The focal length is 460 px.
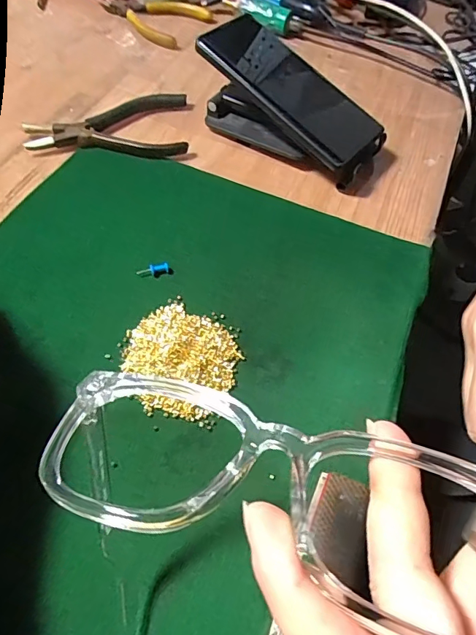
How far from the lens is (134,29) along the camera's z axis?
51.6cm

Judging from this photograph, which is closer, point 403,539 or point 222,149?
point 403,539

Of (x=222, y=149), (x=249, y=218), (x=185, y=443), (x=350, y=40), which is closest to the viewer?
(x=185, y=443)

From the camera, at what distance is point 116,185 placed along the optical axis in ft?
1.257

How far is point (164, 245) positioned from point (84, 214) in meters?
0.073

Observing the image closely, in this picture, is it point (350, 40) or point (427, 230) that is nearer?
point (427, 230)

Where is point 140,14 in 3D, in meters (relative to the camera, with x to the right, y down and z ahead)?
(-0.113, -0.352, 0.530)

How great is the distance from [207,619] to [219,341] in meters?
0.153

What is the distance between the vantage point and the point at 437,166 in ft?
1.365

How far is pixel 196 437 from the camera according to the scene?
0.270 metres

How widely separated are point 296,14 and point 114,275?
0.390m

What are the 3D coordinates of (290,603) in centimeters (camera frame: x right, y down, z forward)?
(1.1, 6.1, 9.8)

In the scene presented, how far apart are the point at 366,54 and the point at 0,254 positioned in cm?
43.6

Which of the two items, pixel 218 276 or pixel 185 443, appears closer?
pixel 185 443

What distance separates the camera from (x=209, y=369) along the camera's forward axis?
0.288m

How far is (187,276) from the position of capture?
13.11 inches

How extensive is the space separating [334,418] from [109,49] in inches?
17.74

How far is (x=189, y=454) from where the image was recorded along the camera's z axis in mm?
264

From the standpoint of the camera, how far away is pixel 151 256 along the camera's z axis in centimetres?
34.2

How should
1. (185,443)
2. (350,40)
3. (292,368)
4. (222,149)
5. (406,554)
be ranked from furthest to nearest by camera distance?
(350,40), (222,149), (292,368), (185,443), (406,554)

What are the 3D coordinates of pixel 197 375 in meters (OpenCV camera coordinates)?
(-0.025, 0.036, 0.285)

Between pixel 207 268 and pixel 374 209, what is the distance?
15.1cm

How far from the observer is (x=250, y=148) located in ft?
1.357
